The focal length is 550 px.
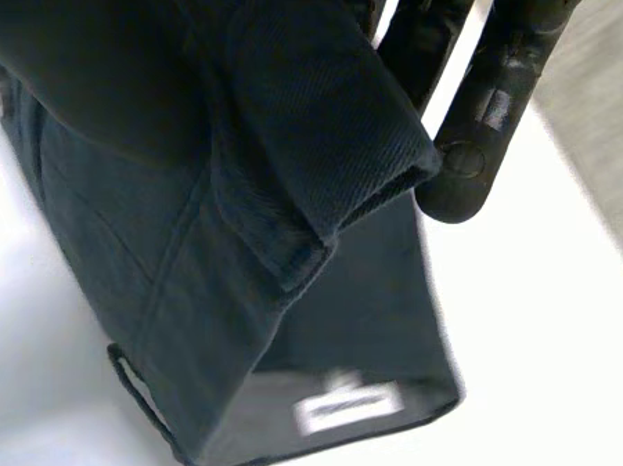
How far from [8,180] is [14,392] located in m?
0.094

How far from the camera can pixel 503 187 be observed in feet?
1.791

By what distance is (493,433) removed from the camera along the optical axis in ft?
1.254

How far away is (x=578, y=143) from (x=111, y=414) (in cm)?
64.5

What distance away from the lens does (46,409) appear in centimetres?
21.9

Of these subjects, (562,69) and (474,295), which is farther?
(562,69)

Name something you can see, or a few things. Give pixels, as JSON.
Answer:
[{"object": "white label", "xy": [350, 407]}, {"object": "thick waistband", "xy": [302, 114]}]

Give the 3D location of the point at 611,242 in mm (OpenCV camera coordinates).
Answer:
(355, 11, 665)

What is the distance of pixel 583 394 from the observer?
475 mm

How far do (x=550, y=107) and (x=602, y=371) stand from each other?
345 millimetres

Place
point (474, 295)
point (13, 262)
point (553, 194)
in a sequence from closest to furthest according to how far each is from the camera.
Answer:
point (13, 262) → point (474, 295) → point (553, 194)

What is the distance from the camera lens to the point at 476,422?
1.231 ft

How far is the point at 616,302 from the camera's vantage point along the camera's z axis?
602 millimetres

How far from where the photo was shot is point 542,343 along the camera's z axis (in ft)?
1.538

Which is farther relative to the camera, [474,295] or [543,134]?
[543,134]

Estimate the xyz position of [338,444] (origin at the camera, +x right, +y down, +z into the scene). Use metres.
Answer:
(0.014, 0.112, 0.296)

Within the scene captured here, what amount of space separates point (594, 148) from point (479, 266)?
328 mm

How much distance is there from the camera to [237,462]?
26.4 centimetres
